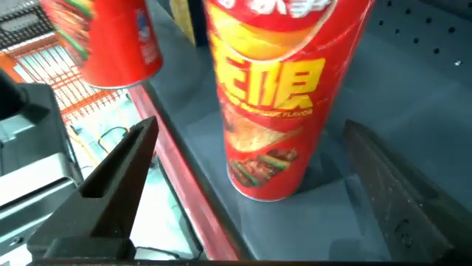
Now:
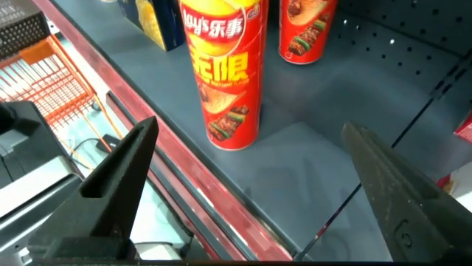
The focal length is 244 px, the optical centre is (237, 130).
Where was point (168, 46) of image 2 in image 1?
[198, 39]
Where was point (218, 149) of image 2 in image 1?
[240, 194]
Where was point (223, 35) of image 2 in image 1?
[282, 12]
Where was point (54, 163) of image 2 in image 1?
[50, 161]
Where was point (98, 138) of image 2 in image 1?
[126, 128]
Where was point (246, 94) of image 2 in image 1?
[301, 134]
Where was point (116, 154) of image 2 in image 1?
on the gripper
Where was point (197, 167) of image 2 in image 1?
[206, 213]
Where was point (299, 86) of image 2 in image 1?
[367, 116]
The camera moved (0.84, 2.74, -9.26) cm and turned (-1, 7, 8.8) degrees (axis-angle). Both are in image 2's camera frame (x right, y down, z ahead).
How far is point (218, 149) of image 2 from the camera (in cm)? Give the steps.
In image 1: (240, 194)
Lens distortion: small
With the camera's turn undone = (240, 194) rotated by (1, -7, -8.8) degrees = (220, 191)
Shift in y = 191 - 149 = 42 px
Pixels from centre = 191 - 130 = 61 px
Depth = (focal length * move down - pixels from centre * move ahead) / shift = (244 * 2.74 - 61 * (-9.26)) / 42 = (668.56 - (-564.86)) / 42 = 1233.42 / 42 = 29.4 cm
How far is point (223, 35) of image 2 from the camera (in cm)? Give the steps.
In image 1: (282, 12)
Lens distortion: small
With the camera's turn undone = (282, 12) rotated by (1, -7, -8.8) degrees = (233, 5)
Shift in y = 5 - 35 = -30 px
Pixels from centre = 5 - 130 = -125 px
Depth = (focal length * move down - pixels from centre * move ahead) / shift = (244 * 2.74 - (-125) * (-9.26)) / (-30) = (668.56 - 1157.5) / (-30) = -488.94 / (-30) = 16.3 cm
